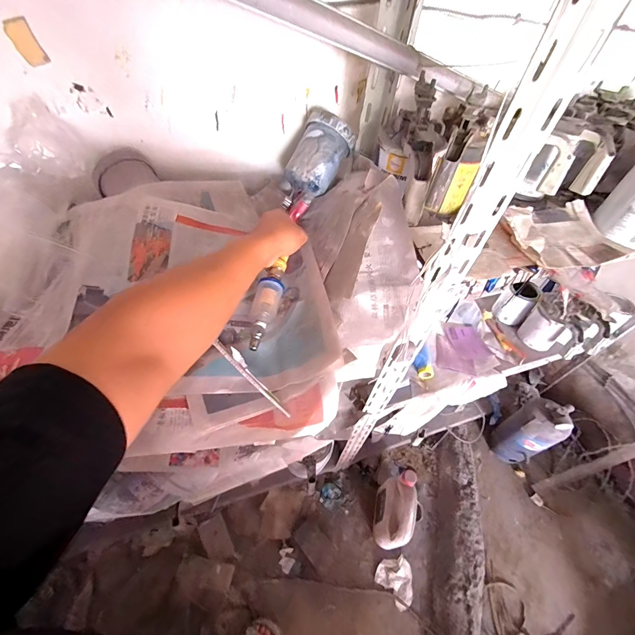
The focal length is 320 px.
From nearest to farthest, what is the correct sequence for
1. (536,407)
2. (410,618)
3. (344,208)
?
(344,208) < (410,618) < (536,407)

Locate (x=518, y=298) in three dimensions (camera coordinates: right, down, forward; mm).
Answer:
(686, -66, 1093)

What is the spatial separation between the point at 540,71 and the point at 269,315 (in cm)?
36.8

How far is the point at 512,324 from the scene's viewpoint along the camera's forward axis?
1.115 m

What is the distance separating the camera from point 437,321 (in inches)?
43.49

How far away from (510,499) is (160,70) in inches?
68.34

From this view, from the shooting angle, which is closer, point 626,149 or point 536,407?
point 626,149

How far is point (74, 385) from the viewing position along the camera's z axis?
222mm

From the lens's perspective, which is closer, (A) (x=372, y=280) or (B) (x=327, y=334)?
(B) (x=327, y=334)

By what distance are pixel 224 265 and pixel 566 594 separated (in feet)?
5.318

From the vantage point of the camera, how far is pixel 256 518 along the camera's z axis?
3.914 ft

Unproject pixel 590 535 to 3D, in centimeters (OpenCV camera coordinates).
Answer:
(102.1, 81.6, 119.9)

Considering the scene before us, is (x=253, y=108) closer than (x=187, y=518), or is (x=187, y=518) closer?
(x=253, y=108)

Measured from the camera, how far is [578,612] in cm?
109.5

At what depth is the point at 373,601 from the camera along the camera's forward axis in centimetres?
107.0

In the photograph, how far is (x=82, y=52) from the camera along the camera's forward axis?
45.8 cm

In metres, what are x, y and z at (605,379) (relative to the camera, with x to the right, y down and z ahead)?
(1.184, 0.254, 1.316)

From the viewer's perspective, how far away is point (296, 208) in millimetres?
530

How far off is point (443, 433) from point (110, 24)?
62.27 inches

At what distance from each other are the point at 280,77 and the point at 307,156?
14.9 cm

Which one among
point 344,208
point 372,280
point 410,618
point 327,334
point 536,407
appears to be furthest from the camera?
point 536,407

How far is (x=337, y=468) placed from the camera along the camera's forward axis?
128.6cm

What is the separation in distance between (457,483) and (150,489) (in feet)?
3.701
